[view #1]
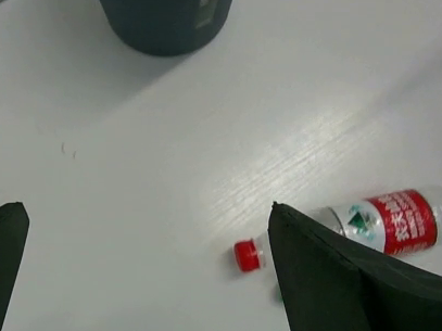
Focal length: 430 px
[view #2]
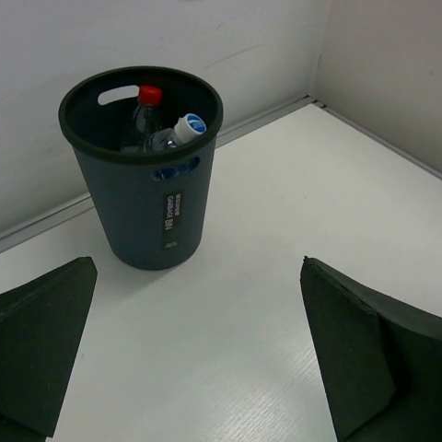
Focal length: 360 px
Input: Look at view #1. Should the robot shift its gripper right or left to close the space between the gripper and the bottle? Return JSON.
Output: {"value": "right"}
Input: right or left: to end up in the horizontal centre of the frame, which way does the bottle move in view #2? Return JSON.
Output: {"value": "right"}
